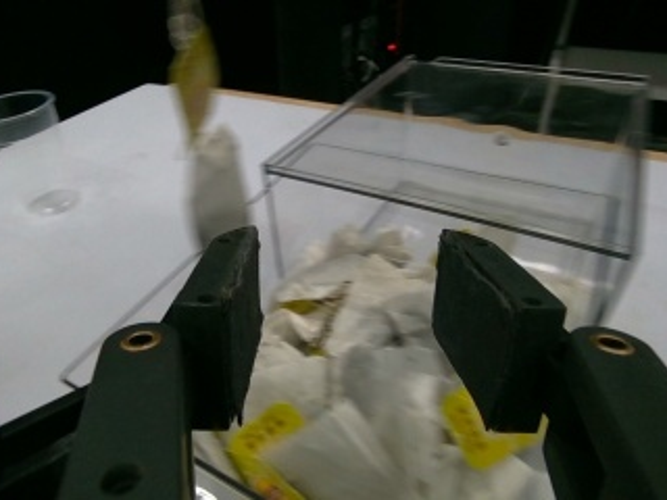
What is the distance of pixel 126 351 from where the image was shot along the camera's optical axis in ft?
0.213

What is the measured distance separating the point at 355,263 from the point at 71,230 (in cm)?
28.6

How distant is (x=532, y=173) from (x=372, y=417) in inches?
10.00

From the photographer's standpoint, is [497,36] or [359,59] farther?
[359,59]

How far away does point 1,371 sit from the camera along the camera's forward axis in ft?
0.863

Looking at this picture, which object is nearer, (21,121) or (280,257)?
(280,257)

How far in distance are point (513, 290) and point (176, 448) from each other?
0.057 m

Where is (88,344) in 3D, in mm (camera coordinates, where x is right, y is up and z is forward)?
(-155, -60, 278)

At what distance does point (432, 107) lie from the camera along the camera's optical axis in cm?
33.7

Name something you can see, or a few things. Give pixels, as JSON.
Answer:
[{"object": "yellow tag", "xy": [192, 65]}]

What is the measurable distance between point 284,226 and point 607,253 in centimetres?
14.1

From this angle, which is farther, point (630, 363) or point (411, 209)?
point (411, 209)

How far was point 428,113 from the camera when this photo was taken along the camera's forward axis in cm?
34.1

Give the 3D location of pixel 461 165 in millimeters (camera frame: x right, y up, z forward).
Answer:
(99, 65, 355)

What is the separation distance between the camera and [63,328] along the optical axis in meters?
0.291

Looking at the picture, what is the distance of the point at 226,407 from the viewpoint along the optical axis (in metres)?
0.075

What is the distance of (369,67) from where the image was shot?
1.810 meters

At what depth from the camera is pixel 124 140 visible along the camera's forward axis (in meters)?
0.514
